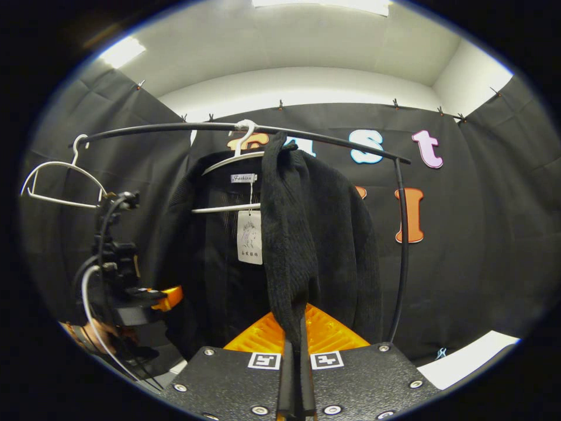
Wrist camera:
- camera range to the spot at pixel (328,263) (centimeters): 21.2
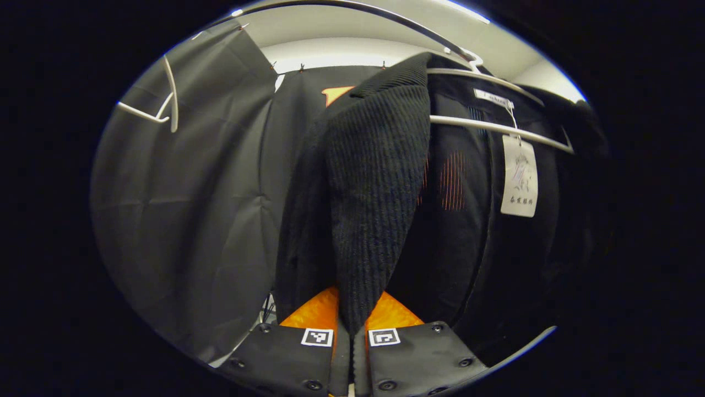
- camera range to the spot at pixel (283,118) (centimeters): 87.7
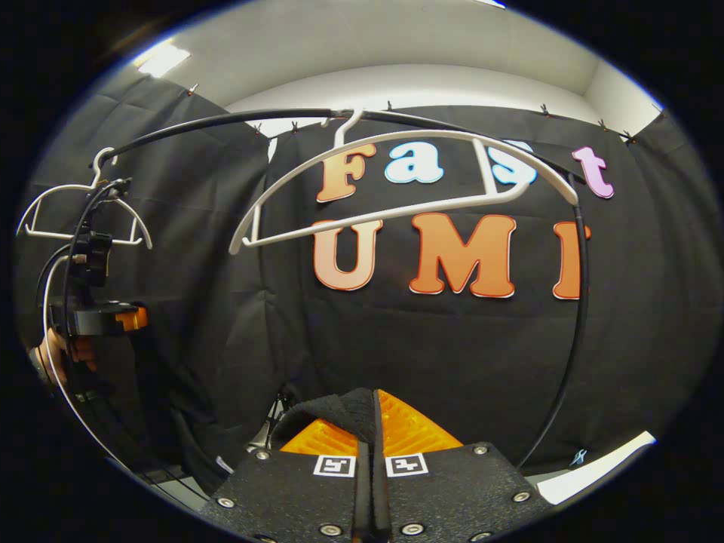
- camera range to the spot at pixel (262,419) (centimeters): 91.4
